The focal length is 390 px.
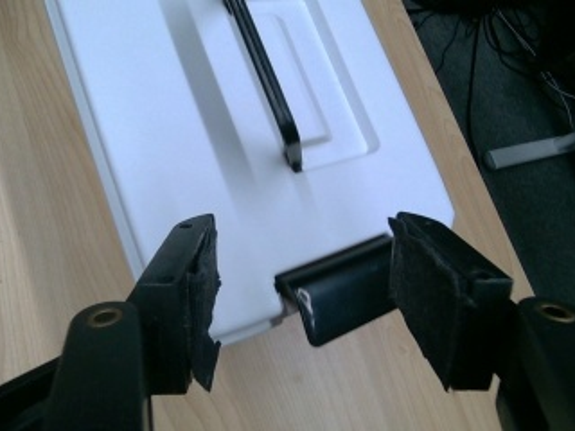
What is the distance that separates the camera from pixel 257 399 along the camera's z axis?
0.305 m

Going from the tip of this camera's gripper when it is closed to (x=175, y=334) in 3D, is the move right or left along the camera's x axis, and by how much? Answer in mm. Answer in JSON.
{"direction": "left", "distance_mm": 25}

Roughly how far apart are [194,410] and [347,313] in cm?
17.4

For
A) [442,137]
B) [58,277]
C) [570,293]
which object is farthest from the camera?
[570,293]

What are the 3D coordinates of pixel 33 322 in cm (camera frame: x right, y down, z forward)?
(-17.7, 7.4, 26.3)

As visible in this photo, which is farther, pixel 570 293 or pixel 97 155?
pixel 570 293

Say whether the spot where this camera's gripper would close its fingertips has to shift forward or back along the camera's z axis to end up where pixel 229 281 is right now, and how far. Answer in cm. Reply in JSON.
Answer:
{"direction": "forward", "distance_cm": 6.0}

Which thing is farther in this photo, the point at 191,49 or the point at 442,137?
the point at 442,137

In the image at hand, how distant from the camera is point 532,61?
61.17 inches

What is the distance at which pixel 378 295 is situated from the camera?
7.48 inches

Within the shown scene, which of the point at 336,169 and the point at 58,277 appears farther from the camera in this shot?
the point at 58,277

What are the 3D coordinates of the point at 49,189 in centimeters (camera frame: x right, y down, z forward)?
(-18.1, -2.0, 28.8)

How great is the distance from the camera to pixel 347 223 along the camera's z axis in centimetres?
20.1

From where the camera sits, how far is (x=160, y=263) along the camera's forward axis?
7.6 centimetres

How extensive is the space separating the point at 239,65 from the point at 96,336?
0.575ft

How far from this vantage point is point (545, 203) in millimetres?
1397

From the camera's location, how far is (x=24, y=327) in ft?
0.853

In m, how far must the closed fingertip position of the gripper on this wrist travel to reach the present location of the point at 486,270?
0.051

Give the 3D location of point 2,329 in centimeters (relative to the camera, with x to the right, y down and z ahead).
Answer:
(-19.3, 7.7, 25.5)

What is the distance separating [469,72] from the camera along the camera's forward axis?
143.6 cm

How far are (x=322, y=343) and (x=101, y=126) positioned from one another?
13.9 cm

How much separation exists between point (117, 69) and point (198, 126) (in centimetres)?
4.5

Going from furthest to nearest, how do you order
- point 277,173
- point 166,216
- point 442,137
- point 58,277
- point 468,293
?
point 442,137 → point 58,277 → point 277,173 → point 166,216 → point 468,293

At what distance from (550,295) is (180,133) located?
4.797 feet

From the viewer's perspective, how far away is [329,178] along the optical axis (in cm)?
20.5

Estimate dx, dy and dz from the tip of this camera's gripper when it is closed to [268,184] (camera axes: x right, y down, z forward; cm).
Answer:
(-1.4, -2.2, 8.0)
